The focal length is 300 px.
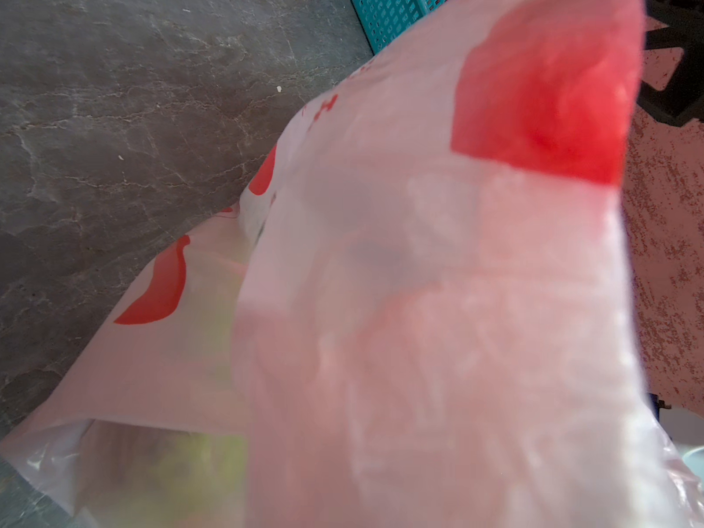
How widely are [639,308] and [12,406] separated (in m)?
0.79

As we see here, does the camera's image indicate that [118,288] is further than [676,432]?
No

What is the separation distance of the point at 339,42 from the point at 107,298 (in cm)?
38.6

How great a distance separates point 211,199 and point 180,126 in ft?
0.21

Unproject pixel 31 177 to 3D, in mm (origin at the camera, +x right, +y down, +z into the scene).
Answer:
(-202, -51, 186)

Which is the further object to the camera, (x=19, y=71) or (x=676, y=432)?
(x=676, y=432)

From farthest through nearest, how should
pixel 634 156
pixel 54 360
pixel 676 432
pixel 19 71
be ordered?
pixel 634 156
pixel 676 432
pixel 19 71
pixel 54 360

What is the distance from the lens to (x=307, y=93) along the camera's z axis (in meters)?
0.34

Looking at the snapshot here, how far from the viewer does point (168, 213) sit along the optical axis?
0.23m

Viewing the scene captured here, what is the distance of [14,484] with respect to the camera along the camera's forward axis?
15.5 cm

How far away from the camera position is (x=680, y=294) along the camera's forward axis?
48.9 cm

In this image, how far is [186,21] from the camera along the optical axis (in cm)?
27.3

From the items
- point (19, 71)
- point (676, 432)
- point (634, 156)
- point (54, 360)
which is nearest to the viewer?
point (54, 360)

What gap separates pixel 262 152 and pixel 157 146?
8.6 cm

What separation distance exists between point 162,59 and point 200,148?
3.07 inches

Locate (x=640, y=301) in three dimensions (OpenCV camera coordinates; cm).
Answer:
(51.6, 6.3, 52.6)

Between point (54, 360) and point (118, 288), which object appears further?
point (118, 288)

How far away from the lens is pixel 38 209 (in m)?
0.18

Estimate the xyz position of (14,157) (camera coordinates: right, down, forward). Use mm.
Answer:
(-210, -62, 184)

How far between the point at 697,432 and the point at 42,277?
0.55 meters

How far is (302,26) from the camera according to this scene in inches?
14.20

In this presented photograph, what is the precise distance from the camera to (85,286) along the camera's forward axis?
0.19 metres

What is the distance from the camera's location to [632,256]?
0.52 meters
